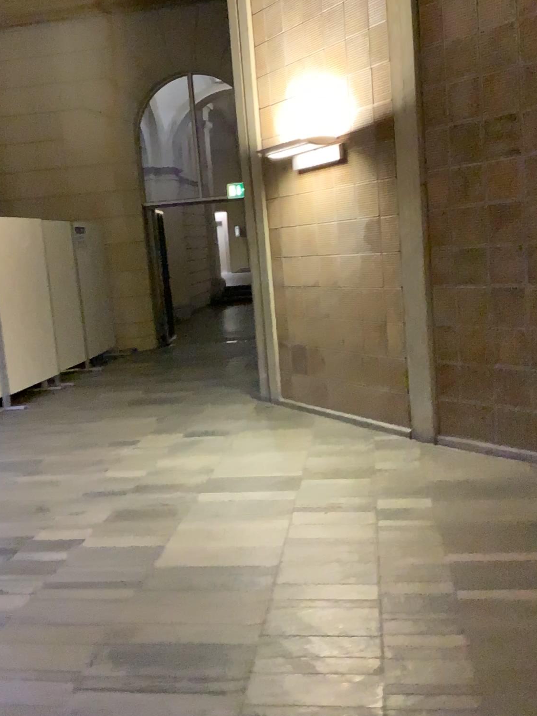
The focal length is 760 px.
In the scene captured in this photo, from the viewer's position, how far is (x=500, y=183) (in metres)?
4.54

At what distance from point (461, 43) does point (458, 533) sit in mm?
2921

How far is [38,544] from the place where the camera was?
390 cm

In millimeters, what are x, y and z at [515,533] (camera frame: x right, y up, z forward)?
(1161, -827, 3621)

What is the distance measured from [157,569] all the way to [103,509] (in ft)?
3.17

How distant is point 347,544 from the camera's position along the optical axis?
366 centimetres

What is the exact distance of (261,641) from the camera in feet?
9.31

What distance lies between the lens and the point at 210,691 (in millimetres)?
2542

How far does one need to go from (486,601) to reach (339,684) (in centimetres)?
78

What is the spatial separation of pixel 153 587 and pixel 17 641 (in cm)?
61

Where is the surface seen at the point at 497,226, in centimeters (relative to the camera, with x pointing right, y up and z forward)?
(139, 80, 461)

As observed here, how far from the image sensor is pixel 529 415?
4651 mm

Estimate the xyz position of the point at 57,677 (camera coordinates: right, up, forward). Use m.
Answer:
(-0.74, -1.12, 2.68)

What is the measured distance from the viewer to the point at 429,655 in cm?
267

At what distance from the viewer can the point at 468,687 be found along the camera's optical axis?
2462 millimetres

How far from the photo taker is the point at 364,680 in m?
2.55

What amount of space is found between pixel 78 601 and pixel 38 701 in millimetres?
705
